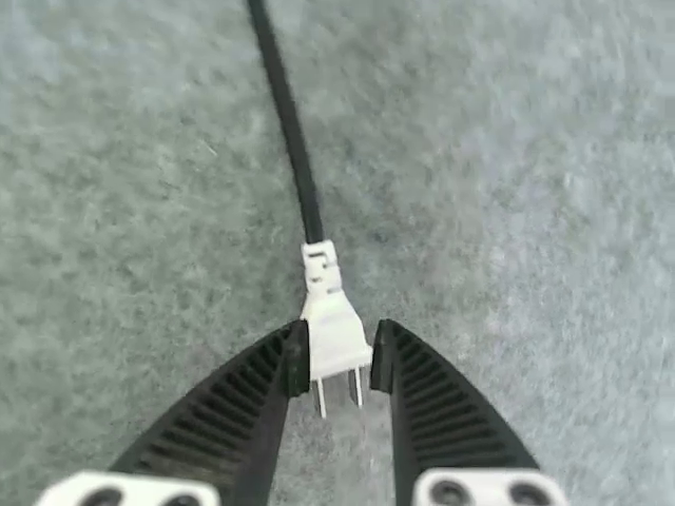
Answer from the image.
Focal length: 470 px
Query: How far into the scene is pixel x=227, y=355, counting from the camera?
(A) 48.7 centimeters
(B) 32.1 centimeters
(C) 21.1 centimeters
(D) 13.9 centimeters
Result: D
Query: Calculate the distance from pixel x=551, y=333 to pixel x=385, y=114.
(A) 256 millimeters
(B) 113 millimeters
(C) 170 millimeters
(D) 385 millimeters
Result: B
